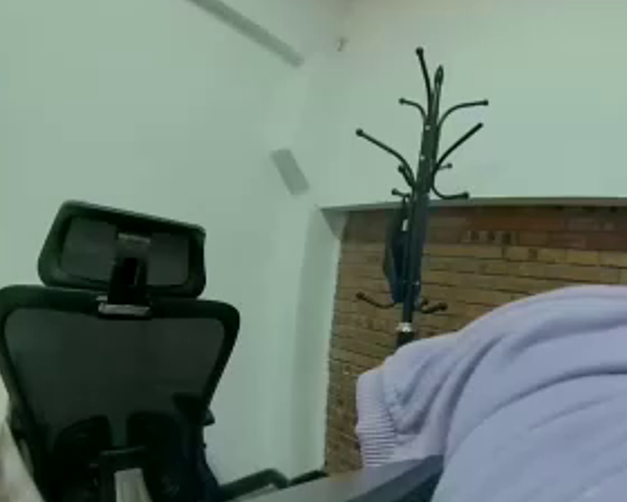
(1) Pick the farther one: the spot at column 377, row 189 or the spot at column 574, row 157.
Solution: the spot at column 377, row 189
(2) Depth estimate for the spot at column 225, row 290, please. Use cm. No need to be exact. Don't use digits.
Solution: one hundred fifty-two centimetres
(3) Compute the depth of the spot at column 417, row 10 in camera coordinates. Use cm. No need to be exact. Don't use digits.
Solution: one hundred forty-seven centimetres
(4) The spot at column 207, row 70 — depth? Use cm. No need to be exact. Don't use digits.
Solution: one hundred forty-six centimetres
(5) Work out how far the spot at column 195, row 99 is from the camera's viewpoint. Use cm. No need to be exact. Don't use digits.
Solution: one hundred forty-four centimetres
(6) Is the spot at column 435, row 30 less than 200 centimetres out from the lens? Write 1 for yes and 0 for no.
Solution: 1
